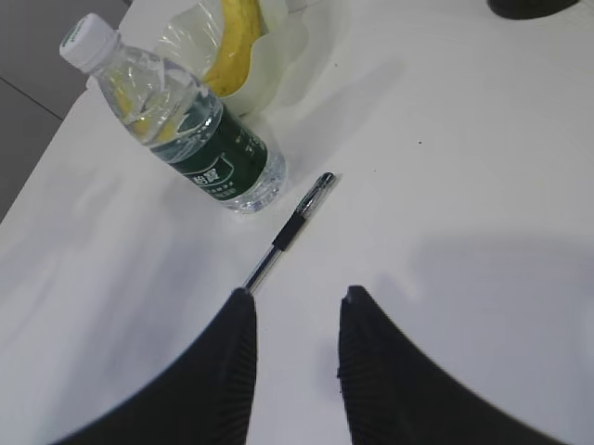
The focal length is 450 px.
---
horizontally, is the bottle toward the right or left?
left
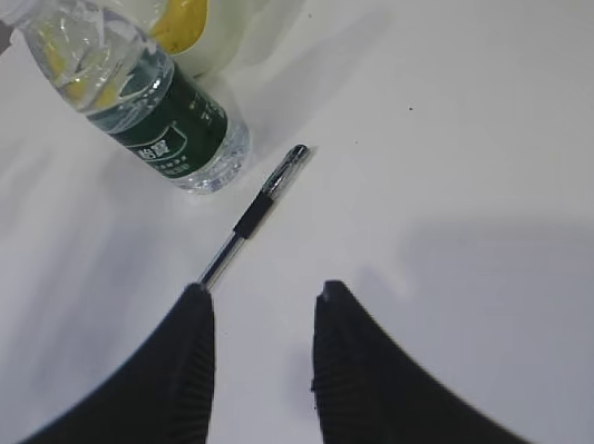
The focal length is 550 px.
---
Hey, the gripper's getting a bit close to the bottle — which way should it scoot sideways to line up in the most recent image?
left
